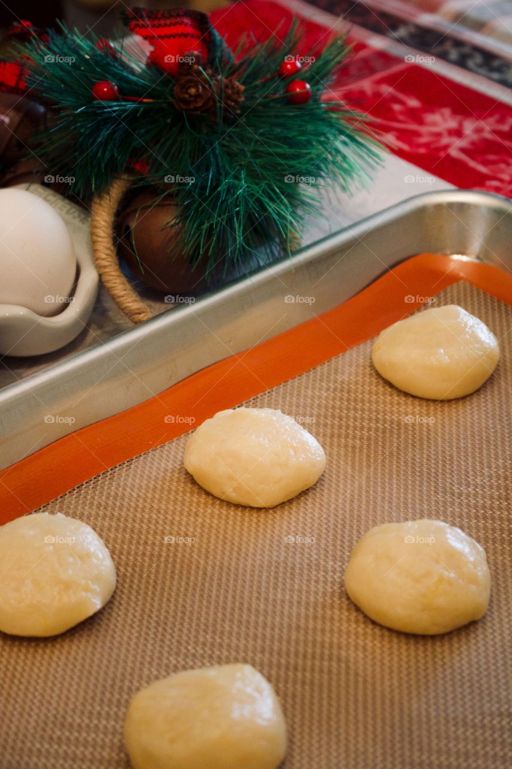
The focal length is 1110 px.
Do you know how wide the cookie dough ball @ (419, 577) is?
5.0 centimeters
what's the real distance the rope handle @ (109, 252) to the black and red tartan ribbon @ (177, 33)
9.4 centimeters
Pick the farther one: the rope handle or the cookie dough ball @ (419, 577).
the rope handle
